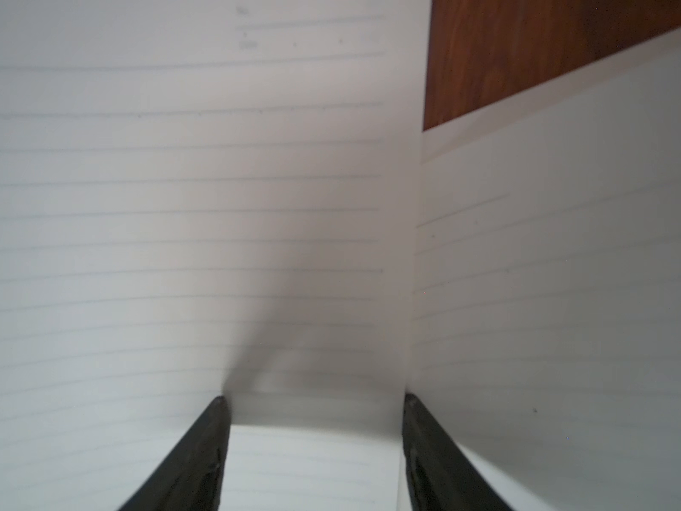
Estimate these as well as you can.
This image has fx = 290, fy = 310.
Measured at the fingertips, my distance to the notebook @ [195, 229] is 69 millimetres.
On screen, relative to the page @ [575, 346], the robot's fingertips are lower.
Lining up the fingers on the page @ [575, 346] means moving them 75 millimetres right and 27 millimetres up.
